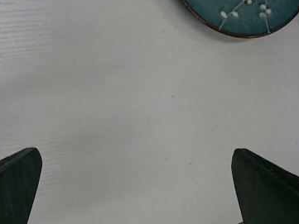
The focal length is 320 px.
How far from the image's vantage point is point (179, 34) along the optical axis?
36.9 centimetres

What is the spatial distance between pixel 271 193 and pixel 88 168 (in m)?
0.260

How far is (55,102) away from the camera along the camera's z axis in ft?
1.034

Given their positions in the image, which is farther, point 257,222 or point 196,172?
point 196,172

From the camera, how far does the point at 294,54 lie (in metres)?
0.456

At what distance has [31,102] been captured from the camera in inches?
12.00

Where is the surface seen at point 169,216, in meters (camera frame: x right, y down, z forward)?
(0.024, 0.128, 0.394)

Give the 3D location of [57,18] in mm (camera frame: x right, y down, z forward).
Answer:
(-87, -88, 306)

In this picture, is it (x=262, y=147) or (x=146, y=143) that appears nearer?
(x=146, y=143)

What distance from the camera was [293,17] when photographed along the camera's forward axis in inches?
16.51

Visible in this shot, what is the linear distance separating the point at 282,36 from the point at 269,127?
0.127 meters

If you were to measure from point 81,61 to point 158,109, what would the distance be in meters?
0.102

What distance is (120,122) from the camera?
0.349 metres

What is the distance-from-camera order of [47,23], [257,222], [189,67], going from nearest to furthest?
[257,222] → [47,23] → [189,67]

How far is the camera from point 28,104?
304 millimetres

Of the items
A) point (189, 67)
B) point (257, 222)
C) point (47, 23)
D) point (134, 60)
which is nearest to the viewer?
point (257, 222)

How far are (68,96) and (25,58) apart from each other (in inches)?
2.10

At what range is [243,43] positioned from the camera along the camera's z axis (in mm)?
412

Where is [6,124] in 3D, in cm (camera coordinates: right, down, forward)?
(-13.2, 1.1, 29.7)

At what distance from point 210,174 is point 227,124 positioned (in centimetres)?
6.8

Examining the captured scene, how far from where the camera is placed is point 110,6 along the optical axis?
32.8cm

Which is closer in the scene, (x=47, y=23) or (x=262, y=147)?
(x=47, y=23)

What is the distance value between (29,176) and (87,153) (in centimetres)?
20.1
